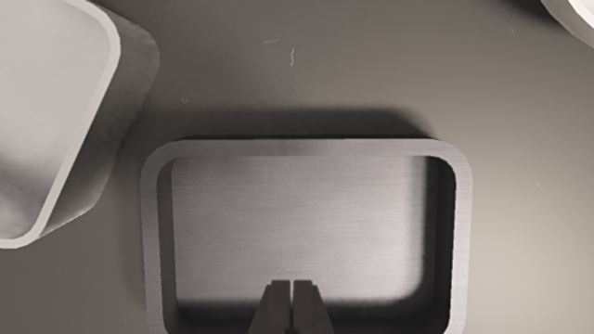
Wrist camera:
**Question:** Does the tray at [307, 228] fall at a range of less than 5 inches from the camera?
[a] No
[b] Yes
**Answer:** a

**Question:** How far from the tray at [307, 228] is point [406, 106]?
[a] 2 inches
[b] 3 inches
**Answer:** b

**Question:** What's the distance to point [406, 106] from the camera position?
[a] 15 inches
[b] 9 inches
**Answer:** b

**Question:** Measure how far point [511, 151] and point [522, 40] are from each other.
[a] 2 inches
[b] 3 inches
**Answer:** a

